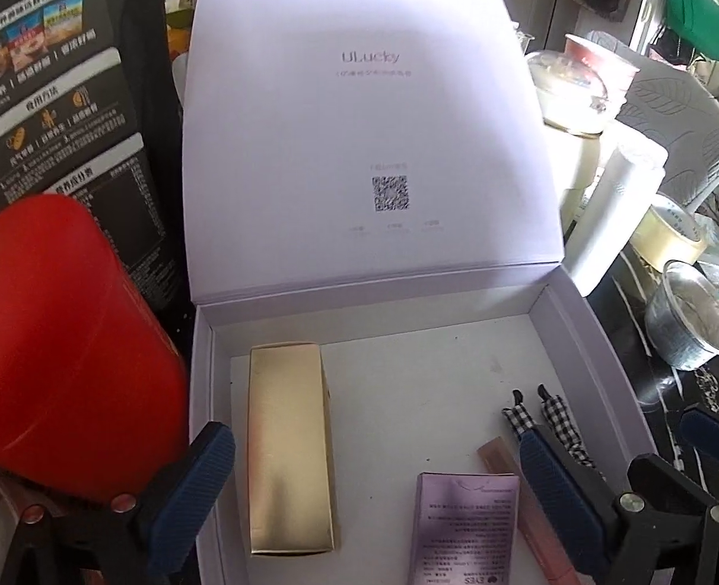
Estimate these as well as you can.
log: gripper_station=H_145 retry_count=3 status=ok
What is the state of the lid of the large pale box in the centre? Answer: Open
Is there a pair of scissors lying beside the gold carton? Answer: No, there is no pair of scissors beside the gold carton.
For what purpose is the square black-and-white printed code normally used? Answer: Scanning with a phone to access information
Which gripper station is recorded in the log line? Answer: H_145
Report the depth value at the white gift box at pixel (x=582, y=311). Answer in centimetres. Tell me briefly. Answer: That's 19.1 cm.
